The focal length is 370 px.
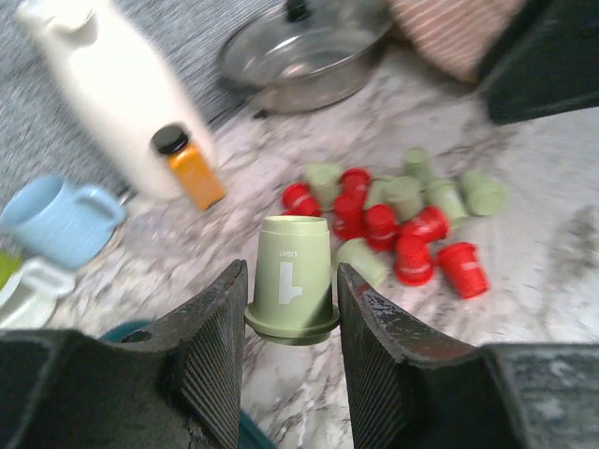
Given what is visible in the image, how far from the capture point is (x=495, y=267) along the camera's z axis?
1.069 ft

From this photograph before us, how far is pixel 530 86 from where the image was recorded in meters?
0.12

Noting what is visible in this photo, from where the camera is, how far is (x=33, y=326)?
0.42 meters

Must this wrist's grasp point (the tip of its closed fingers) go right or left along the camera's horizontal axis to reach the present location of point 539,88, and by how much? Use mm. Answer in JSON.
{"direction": "right", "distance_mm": 86}

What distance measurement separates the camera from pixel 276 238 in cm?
12.8

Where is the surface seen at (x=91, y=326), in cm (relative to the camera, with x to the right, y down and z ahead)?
(-23.2, 11.3, 40.6)

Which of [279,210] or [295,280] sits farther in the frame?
[279,210]

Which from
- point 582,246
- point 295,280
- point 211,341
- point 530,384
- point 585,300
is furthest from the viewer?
point 582,246

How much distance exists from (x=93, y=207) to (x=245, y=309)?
408mm

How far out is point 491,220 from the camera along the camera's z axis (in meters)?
0.36

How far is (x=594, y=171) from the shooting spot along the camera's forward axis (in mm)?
360

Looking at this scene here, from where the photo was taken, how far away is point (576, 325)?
11.05 inches

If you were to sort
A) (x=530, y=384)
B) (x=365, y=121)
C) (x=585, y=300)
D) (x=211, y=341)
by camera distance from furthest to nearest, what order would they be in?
(x=365, y=121) → (x=585, y=300) → (x=211, y=341) → (x=530, y=384)

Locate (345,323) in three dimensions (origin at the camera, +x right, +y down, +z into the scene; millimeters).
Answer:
(14, 30, 113)

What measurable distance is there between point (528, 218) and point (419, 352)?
0.35 meters

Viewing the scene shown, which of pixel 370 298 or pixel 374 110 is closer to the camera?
pixel 370 298

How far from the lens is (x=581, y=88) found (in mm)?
117

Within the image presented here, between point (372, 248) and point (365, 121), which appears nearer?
point (372, 248)

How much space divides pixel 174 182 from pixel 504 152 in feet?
1.31

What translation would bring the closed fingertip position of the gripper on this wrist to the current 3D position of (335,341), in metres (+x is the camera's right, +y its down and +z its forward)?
(0.038, 0.084, 0.173)

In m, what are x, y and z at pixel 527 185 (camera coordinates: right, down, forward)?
(0.233, -0.041, 0.371)

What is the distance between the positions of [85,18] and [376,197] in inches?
12.91

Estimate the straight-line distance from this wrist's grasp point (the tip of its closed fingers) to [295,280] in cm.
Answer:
2.6

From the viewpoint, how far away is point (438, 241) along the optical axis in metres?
0.36

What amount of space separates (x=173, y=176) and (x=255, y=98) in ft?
0.62

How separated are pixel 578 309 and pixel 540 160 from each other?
0.563 ft

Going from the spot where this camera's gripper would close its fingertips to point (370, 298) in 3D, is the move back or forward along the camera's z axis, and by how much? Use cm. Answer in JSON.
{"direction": "back", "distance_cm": 4.9}
